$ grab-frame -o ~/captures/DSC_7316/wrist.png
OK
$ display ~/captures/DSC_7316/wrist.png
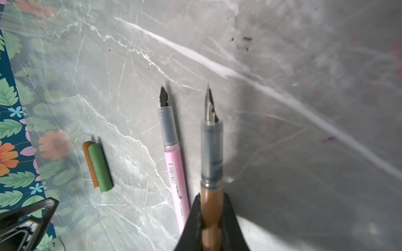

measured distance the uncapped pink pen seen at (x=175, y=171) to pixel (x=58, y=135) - 12.3in
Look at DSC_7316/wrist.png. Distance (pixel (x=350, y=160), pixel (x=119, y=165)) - 7.9in
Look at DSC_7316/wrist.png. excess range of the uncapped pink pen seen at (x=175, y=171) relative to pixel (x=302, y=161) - 1.4in
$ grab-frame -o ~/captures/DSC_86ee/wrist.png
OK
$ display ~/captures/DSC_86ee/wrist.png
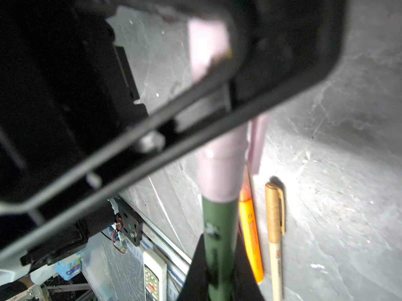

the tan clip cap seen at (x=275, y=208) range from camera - 6.2in
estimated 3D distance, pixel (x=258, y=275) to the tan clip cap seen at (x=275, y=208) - 3.5in
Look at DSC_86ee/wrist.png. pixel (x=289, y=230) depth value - 6.5in
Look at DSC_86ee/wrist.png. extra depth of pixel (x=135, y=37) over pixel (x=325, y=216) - 4.2in
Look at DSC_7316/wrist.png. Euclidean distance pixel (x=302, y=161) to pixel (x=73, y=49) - 10.6in
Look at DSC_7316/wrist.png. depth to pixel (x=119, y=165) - 6.5in
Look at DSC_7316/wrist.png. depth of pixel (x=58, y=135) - 10.6in
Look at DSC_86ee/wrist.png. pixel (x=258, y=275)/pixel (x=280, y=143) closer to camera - Pixel (x=280, y=143)
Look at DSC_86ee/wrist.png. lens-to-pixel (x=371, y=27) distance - 3.8in
